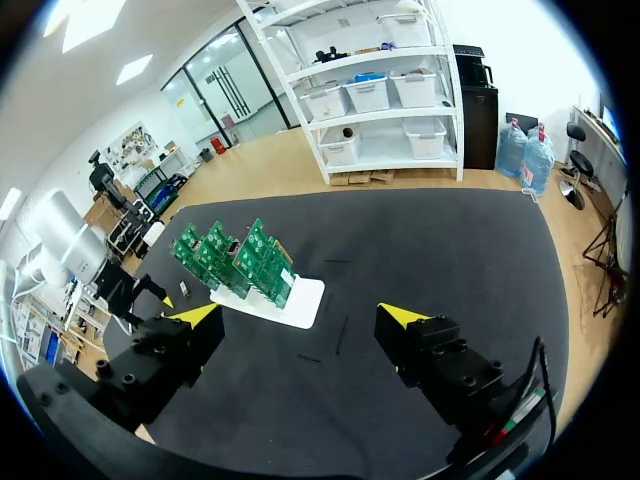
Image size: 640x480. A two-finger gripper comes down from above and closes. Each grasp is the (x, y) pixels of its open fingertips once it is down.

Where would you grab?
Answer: [[242, 281], [270, 231]]

